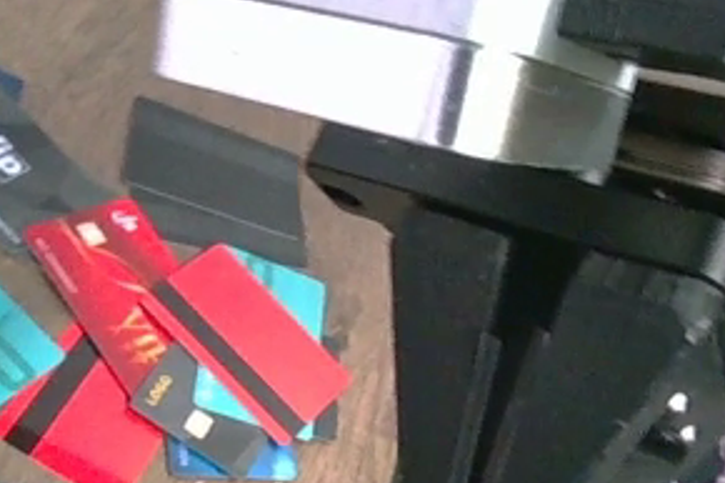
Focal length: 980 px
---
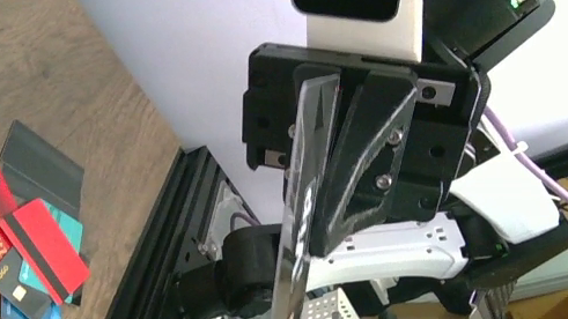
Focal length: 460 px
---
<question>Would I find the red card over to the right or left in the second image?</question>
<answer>Left.</answer>
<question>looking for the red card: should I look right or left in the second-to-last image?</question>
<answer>Left.</answer>
